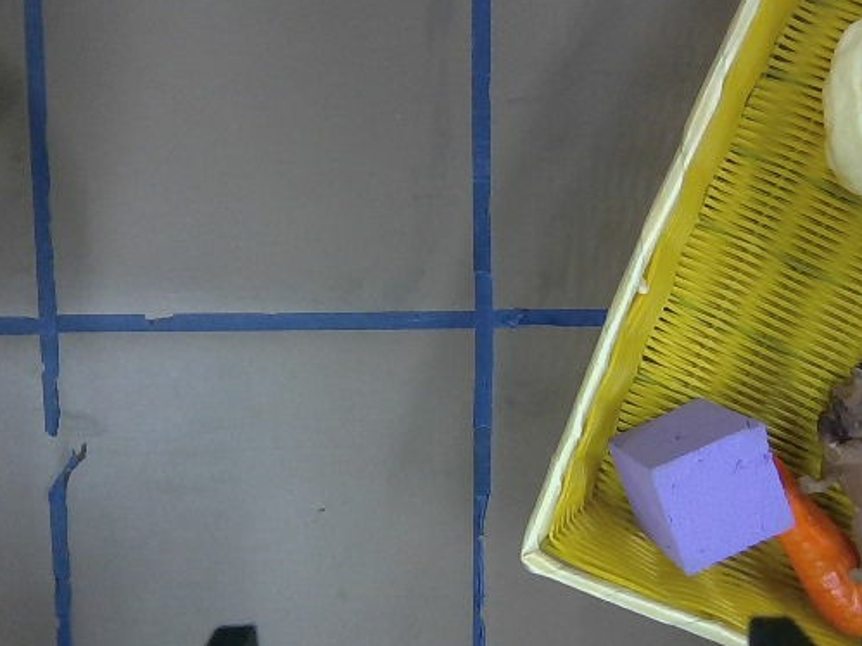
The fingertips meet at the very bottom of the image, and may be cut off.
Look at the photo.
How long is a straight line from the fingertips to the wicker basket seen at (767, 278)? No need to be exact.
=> 34 cm
